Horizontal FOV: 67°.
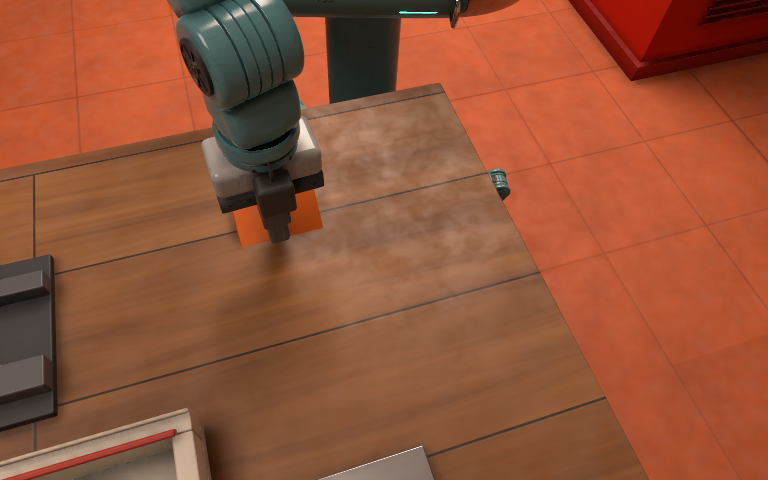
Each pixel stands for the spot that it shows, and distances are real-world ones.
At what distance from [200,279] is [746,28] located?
2087 mm

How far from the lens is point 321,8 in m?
0.745

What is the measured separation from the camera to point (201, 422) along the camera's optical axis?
51.7 centimetres

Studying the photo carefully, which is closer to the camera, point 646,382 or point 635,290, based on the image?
point 646,382

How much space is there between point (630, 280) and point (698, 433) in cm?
40.1

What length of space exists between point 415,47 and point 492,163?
1.823 feet

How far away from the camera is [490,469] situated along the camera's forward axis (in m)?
0.505

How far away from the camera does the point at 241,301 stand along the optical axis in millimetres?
582

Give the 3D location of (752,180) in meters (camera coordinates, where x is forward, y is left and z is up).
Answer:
(1.743, -1.105, 0.178)

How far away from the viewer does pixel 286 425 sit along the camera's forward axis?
0.518 m

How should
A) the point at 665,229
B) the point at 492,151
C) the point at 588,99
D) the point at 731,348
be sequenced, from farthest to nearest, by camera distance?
the point at 588,99 → the point at 492,151 → the point at 665,229 → the point at 731,348

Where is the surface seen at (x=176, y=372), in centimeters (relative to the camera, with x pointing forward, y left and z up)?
(54.1, 19.3, -12.3)

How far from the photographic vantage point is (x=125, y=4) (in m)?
2.072

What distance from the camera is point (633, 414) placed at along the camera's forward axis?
1.347m

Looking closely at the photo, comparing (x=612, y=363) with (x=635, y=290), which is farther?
(x=635, y=290)

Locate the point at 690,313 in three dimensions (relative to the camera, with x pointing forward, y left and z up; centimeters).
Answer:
(149.4, -78.7, -18.9)

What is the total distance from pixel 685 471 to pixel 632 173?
0.848m

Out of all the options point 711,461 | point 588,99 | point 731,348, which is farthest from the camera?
point 588,99

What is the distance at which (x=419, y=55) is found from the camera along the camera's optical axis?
1.987 meters

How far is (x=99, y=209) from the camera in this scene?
635 mm

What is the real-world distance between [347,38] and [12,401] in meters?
0.889

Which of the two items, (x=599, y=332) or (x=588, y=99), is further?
(x=588, y=99)

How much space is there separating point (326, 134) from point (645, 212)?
4.131ft
